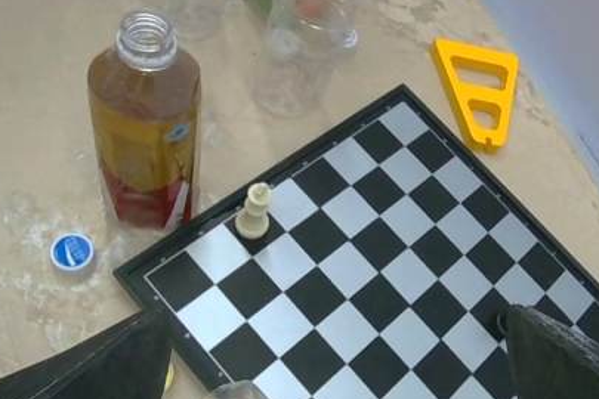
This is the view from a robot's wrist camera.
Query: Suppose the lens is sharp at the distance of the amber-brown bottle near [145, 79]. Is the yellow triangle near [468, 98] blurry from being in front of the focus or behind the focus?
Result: Behind the focus
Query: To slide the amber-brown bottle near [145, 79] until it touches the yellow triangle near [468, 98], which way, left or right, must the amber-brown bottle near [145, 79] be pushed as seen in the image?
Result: Right
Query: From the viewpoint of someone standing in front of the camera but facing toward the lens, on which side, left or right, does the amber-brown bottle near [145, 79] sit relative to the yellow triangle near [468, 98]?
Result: Right
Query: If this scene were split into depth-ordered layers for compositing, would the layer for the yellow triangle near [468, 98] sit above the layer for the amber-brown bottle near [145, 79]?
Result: No
